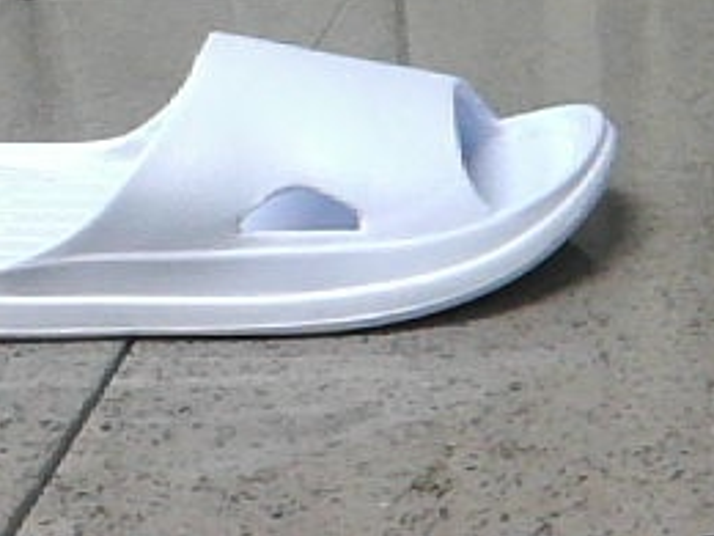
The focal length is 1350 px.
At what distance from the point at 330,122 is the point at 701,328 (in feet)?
0.372

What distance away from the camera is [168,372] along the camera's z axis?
1.144ft

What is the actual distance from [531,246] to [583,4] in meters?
0.348

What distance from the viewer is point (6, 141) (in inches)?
21.43

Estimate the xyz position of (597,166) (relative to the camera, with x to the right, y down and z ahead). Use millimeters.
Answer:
(67, -29, 377)

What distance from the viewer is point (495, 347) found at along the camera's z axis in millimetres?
342

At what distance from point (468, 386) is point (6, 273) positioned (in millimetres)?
126

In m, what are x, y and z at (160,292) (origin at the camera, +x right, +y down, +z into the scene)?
(-0.051, 0.007, 0.361)

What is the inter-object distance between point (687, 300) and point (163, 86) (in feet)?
1.001

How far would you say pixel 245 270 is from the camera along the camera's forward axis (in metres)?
0.356

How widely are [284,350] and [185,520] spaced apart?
0.077m

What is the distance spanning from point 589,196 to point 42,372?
0.151 m

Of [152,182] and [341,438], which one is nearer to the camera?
[341,438]

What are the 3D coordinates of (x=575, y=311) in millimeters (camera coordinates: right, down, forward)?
(58, 12, 358)

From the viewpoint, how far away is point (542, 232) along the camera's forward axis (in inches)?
14.18

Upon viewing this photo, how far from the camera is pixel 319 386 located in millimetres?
334

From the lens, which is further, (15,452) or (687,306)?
(687,306)

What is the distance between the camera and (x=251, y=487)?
29.5cm

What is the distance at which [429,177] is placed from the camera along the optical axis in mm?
362

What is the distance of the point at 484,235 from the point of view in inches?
13.99

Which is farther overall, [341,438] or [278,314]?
[278,314]
